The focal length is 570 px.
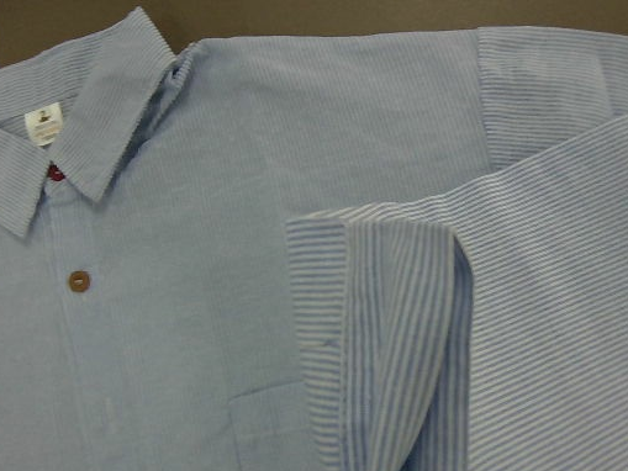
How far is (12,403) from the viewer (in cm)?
33.6

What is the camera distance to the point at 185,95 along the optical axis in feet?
1.14

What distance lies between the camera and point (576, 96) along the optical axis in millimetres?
299

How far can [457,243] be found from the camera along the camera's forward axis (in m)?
0.18

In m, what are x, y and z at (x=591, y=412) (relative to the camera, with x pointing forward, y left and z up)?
(0.261, -0.127, -0.081)

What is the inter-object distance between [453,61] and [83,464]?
304 mm

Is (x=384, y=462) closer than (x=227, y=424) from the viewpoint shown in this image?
Yes

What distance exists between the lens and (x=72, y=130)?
0.35m

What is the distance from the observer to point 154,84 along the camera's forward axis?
1.111 feet

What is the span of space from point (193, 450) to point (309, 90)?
0.21 meters

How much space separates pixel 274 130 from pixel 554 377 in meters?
0.20

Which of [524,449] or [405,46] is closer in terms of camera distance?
[524,449]

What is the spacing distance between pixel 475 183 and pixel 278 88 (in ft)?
0.42

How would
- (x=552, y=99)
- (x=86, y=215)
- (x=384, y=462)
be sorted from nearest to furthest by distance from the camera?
1. (x=384, y=462)
2. (x=552, y=99)
3. (x=86, y=215)

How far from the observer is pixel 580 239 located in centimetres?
28.6

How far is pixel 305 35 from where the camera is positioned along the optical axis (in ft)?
1.10

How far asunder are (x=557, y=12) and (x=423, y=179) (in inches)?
4.61

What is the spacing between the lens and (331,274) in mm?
209

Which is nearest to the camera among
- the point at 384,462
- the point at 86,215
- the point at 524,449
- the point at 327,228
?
the point at 384,462

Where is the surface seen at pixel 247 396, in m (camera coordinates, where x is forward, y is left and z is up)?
(0.309, 0.036, -0.087)

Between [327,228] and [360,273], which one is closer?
[360,273]

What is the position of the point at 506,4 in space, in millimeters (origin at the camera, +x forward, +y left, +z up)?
(314, -107, 129)

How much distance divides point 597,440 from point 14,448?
1.018ft
